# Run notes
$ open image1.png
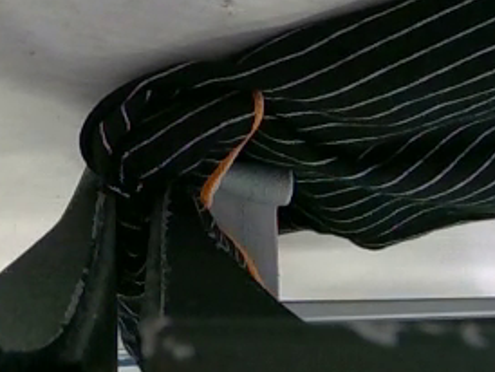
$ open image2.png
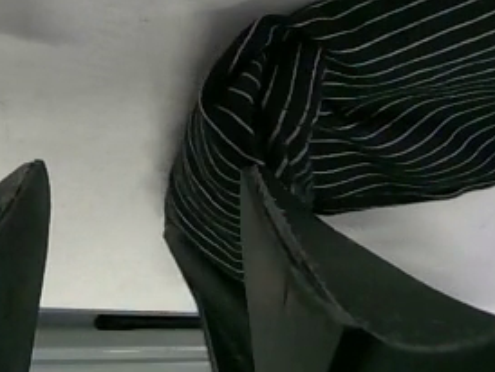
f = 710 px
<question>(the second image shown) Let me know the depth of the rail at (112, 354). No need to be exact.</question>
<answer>0.35 m.</answer>
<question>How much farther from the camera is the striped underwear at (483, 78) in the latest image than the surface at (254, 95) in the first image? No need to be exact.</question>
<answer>0.09 m.</answer>
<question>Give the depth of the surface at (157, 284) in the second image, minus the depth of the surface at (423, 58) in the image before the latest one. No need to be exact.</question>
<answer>0.16 m.</answer>
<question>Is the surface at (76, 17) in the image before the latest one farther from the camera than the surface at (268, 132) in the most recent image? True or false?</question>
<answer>False.</answer>
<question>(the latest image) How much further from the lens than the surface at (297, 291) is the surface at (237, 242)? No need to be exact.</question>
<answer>0.12 m.</answer>
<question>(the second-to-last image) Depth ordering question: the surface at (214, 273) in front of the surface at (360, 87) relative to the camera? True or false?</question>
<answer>True.</answer>
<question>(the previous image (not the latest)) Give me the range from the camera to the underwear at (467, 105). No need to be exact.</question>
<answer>0.15 m.</answer>
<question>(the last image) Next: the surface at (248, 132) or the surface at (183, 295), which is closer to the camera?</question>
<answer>The surface at (248, 132).</answer>
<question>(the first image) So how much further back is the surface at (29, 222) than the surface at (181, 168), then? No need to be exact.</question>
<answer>0.06 m.</answer>
